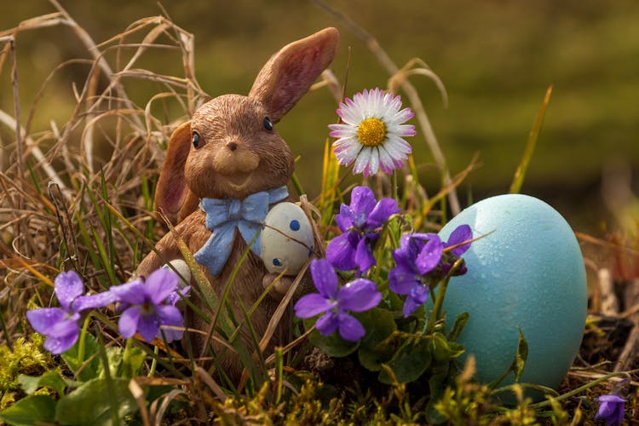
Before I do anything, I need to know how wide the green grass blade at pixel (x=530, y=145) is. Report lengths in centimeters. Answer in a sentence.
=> From the image, the width of the green grass blade at pixel (x=530, y=145) is estimated at 0.3cm.
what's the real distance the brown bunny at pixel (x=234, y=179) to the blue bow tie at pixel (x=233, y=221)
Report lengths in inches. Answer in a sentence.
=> The estimated distance from the blue bow tie at pixel (x=233, y=221) to the brown bunny at pixel (x=234, y=179) is 0.4in.
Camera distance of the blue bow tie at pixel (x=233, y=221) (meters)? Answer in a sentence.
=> The z-distance from the camera to the blue bow tie at pixel (x=233, y=221) is 0.298m.
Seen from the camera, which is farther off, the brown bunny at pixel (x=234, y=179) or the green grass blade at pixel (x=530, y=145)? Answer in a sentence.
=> Of the brown bunny at pixel (x=234, y=179) and the green grass blade at pixel (x=530, y=145), the camera is farther from the green grass blade.
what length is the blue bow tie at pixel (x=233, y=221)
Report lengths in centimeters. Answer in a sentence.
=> Measured end to end, the blue bow tie at pixel (x=233, y=221) is approximately 3.0cm.
